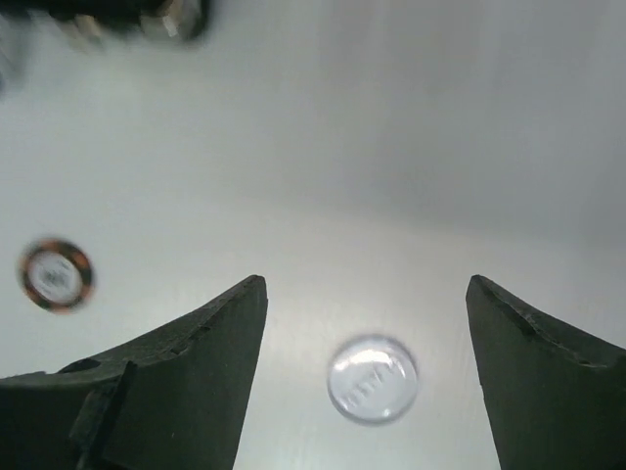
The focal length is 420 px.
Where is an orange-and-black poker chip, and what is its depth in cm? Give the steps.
Location: (55, 266)
Edge pixels: (29, 248), (83, 301)
Apparent size = √((83 − 29)² + (301 − 248)²) = 76 px
Physical size ≈ 4.1 cm
Depth = focal length × physical size / apparent size = 420 × 4.1 / 76 = 22.7 cm
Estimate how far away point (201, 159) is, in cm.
21.8
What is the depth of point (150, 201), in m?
0.22
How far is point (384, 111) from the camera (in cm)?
21.1
